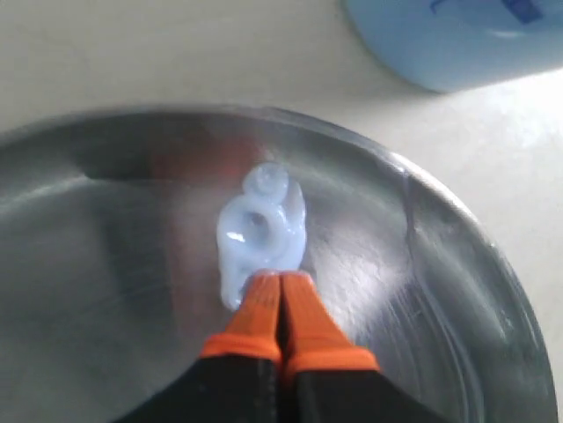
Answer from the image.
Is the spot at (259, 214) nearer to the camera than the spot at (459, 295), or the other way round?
the spot at (259, 214)
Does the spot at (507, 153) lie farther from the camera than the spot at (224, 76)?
yes
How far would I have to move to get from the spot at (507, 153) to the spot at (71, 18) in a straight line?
approx. 6.2 inches
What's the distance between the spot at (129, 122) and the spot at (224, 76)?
approx. 1.4 inches
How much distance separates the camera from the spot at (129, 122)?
approx. 4.5 inches
